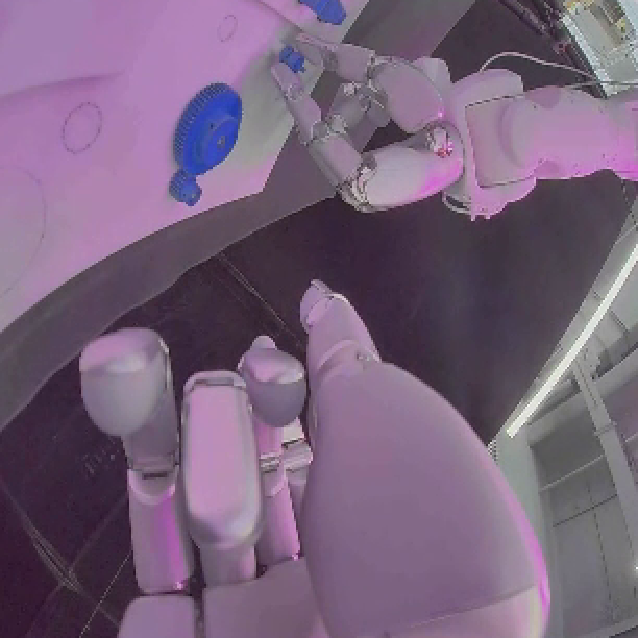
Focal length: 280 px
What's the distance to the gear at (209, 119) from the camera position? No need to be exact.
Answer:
The gear at (209, 119) sits about 0.18 meters away.
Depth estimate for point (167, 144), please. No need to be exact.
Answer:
0.18 meters or so.
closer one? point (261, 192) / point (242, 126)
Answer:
Point (242, 126) is closest.
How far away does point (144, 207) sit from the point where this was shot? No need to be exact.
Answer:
0.20 meters, roughly.
